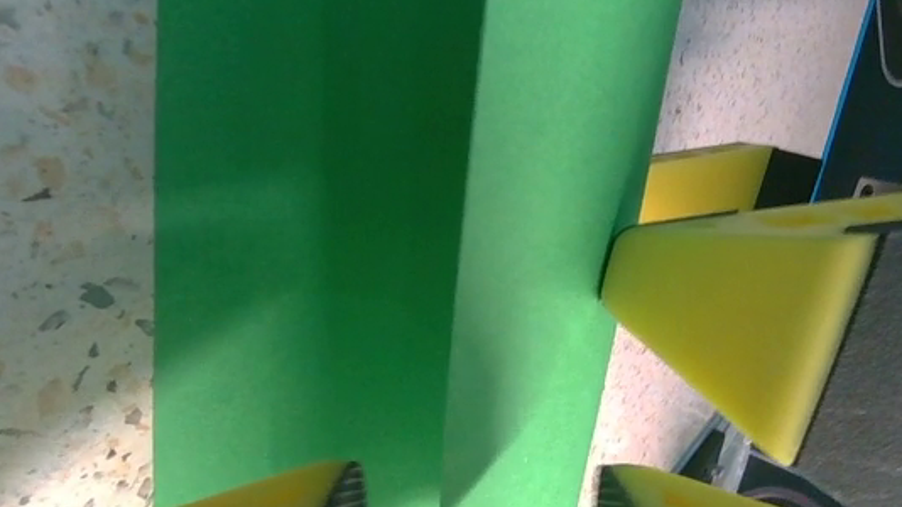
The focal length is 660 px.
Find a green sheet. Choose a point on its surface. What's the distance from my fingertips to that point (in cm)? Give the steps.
Where the fingertips would meet: at (478, 494), depth ≈ 9.3 cm
Green sheet: at (260, 218), depth ≈ 10.0 cm
Ahead = object depth − fingertip depth = 10.0 − 9.3 = 0.7 cm
Right of the fingertips ≈ -3.3 cm
Down from the fingertips ≈ -3.9 cm
Total distance = √(ahead² + right² + down²) = √(0.7² + (-3.3)² + (-3.9)²) = 5.2 cm
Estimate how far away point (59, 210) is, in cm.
8.2
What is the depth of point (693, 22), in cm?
22.9
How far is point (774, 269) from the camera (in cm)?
9.5
